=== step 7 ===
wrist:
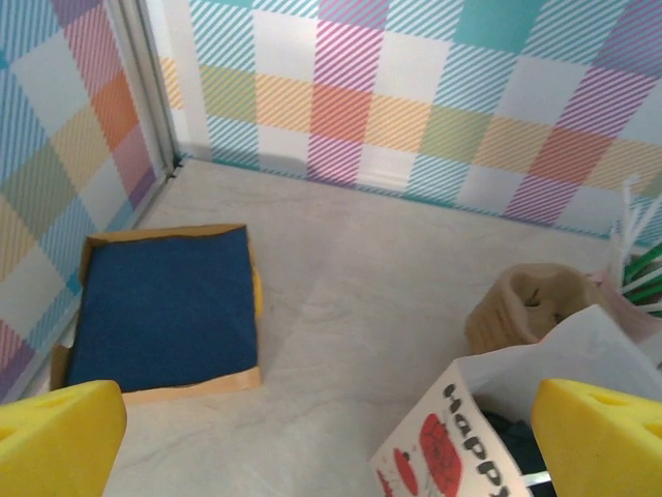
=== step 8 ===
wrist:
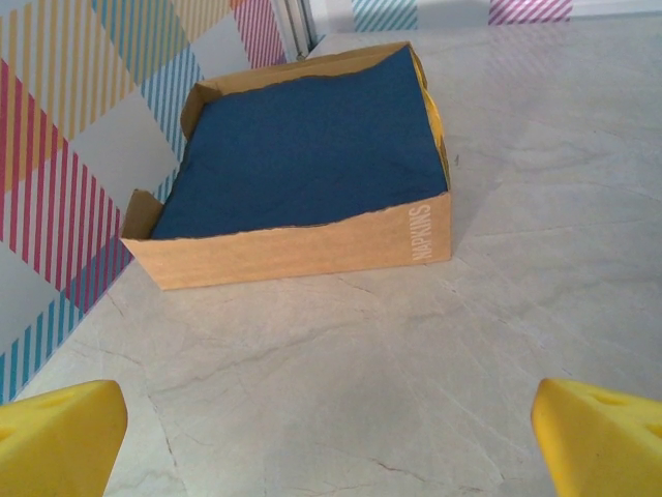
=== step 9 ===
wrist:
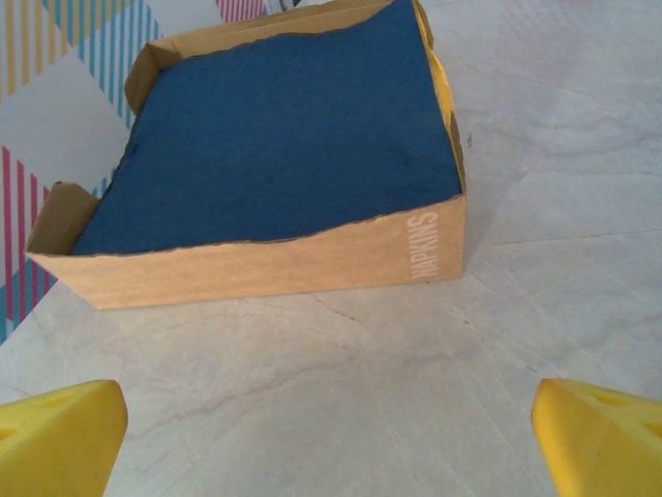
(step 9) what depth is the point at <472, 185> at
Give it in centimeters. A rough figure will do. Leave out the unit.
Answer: 23
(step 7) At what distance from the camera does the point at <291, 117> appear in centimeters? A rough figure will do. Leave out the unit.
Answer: 64
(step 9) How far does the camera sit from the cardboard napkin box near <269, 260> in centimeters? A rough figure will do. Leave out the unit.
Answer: 18
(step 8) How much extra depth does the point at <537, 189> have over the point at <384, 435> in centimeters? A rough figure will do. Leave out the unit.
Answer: 9
